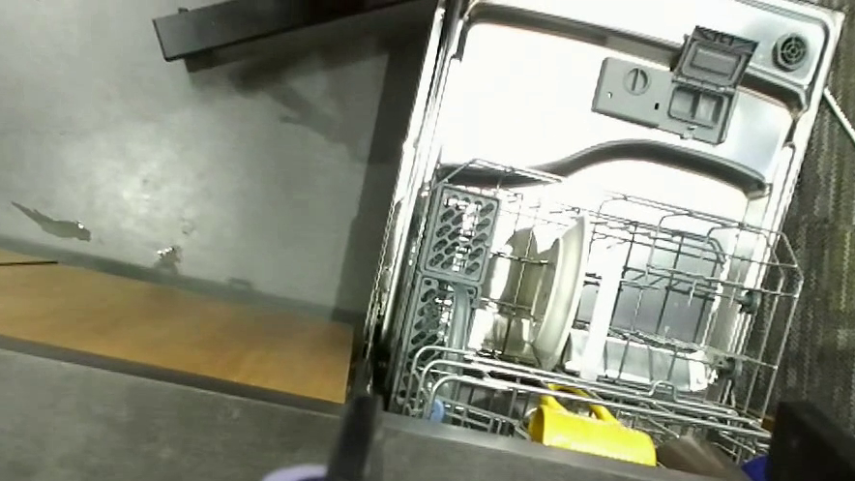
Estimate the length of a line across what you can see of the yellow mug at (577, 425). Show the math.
Real size ≈ 10.2 cm
Endpoints: (531, 416), (650, 440)
Apparent size = sqrt((650 - 531)^2 + (440 - 416)^2) = 121 px
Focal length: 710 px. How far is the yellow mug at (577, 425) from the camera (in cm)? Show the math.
Depth = focal length * real size / apparent size = 710 * 10.2 / 121 = 59.9 cm
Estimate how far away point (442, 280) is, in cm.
83.8
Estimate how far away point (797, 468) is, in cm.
14.9
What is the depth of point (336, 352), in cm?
78.3
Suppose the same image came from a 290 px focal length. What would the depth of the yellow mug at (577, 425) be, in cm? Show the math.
Depth = focal length * real size / apparent size = 290 * 10.2 / 121 = 24.4 cm
